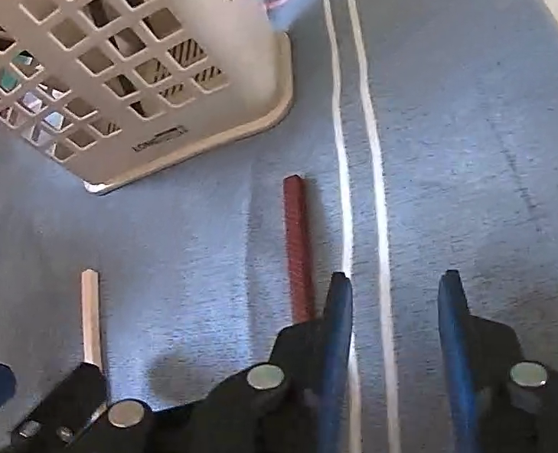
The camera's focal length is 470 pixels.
1. Does the camera see point x=154, y=197 at a greater distance than the red chopstick at x=298, y=252? True or false?
True
2. Next: point x=158, y=234 or point x=523, y=341, which is closer to the camera?
Point x=523, y=341
3. Distance between the red chopstick at x=298, y=252 and point x=540, y=72 please
Roughly is fine.
110 mm
4. From where this photo was taken, how far away is point x=292, y=448? Roughly is fine.
72 mm
5. How far apart, point to point, are point x=133, y=153 and point x=523, y=341? Roughly is fine.
191 mm
6. Point x=249, y=187 from point x=292, y=448, distance? Roughly is fine.
136 mm
